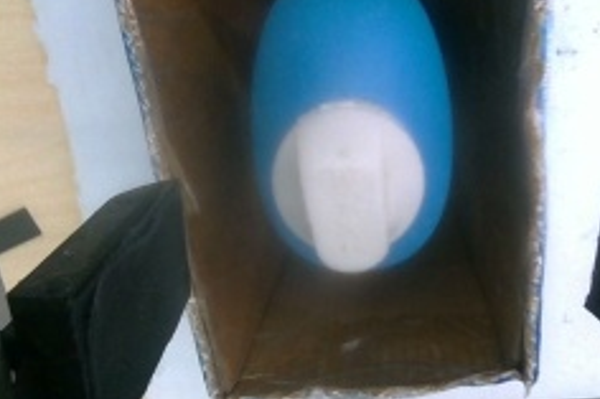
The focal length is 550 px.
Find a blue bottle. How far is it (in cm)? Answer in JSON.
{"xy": [354, 130], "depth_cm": 11.1}
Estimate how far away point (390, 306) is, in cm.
20.3
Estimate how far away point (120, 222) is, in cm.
8.2
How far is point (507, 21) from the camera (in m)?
0.149
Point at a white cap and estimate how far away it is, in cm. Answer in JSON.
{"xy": [347, 186], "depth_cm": 11.1}
